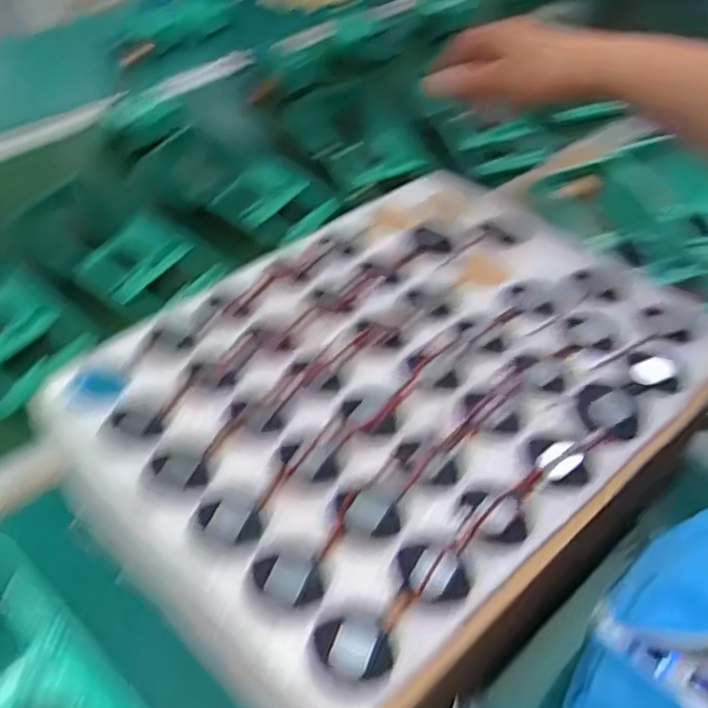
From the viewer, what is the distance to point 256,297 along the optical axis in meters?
0.44

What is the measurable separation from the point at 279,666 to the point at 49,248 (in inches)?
17.41

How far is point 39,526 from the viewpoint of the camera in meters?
0.45

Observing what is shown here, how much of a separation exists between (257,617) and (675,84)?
0.45 meters

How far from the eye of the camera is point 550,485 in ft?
1.16

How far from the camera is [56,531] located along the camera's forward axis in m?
0.45

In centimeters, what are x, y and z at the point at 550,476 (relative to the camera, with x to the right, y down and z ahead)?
(9.4, 5.9, 35.6)

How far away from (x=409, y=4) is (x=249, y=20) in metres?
0.28

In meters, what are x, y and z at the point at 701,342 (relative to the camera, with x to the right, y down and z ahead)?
(0.200, -0.007, 0.434)

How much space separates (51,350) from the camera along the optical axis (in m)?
0.55

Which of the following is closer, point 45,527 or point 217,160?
point 45,527

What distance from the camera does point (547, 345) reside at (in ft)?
1.39

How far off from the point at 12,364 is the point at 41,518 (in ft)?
0.44

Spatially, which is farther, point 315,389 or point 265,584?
point 315,389

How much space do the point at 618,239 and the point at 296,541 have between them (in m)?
0.47

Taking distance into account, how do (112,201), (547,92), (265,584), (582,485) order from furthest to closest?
1. (112,201)
2. (547,92)
3. (582,485)
4. (265,584)

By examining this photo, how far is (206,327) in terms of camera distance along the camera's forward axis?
421mm

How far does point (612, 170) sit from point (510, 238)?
244 mm

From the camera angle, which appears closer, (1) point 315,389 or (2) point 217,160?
(1) point 315,389

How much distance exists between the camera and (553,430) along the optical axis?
0.38m

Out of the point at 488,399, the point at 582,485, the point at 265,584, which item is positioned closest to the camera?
the point at 265,584

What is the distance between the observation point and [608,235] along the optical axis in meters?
0.66

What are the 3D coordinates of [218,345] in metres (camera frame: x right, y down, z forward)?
(-0.078, -0.005, 0.411)
